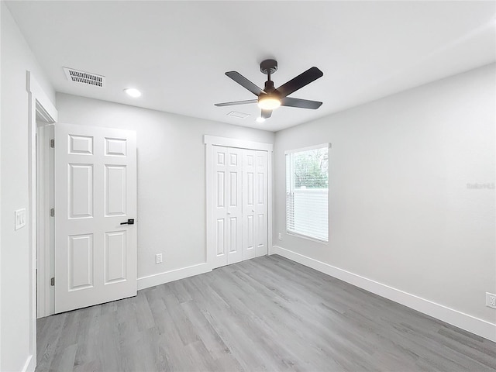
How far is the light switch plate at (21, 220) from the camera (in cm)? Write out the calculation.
Edge pixels: (20, 208), (20, 228)
True size: about 13.9 cm
Size in the image = 228 - 208 = 20 px
Focal length: about 220 px
Distance = focal length * true size / size in the image = 220 * 13.9 / 20 = 152.9 cm
